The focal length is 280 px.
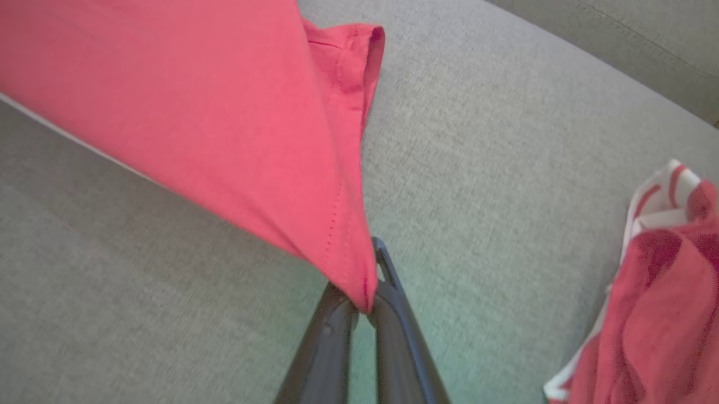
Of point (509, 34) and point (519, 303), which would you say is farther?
point (509, 34)

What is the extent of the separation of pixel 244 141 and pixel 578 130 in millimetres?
199

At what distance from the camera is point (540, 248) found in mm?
146

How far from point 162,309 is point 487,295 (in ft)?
0.506

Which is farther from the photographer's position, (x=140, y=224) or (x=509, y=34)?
(x=509, y=34)

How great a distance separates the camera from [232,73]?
0.432ft

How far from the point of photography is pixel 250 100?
0.128 m

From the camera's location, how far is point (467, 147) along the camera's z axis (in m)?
0.158

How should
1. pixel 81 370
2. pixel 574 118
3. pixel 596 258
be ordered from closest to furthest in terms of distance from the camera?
pixel 81 370 → pixel 596 258 → pixel 574 118

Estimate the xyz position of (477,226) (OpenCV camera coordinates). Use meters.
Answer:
(0.062, 0.001, 0.145)

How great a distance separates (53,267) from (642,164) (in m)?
0.340

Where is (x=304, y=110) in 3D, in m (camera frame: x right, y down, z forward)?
(-0.026, -0.053, 0.128)

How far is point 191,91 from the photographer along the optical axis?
0.419ft

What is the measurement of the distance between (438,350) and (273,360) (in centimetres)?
7.6

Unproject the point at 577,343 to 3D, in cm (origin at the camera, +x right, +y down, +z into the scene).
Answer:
(11.0, 6.0, 13.6)

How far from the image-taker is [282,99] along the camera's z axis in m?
0.129

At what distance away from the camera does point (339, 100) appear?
147 mm

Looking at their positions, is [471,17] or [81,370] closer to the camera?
[81,370]

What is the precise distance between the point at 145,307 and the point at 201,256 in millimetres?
33

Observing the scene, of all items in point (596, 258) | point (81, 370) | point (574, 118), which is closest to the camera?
point (81, 370)

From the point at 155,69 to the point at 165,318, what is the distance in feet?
0.389

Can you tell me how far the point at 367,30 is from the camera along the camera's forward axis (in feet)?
0.498

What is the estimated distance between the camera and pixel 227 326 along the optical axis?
12.5 cm
